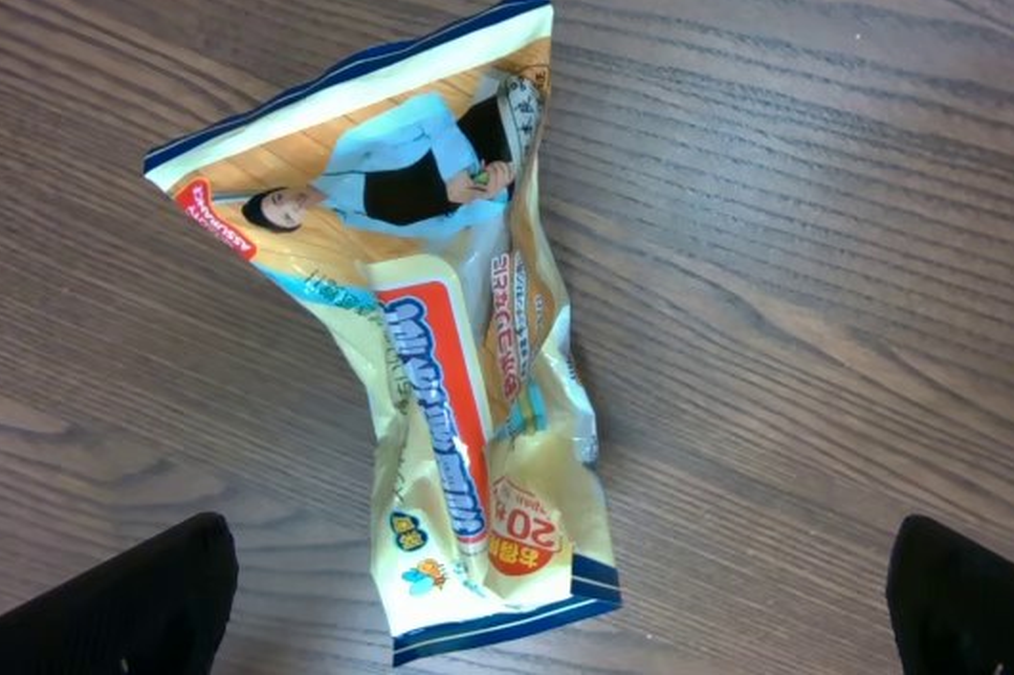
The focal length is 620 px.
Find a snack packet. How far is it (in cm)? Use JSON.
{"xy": [362, 184], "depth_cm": 17.4}
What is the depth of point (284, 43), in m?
0.229
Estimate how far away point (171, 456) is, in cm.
26.3
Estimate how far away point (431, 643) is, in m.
0.251
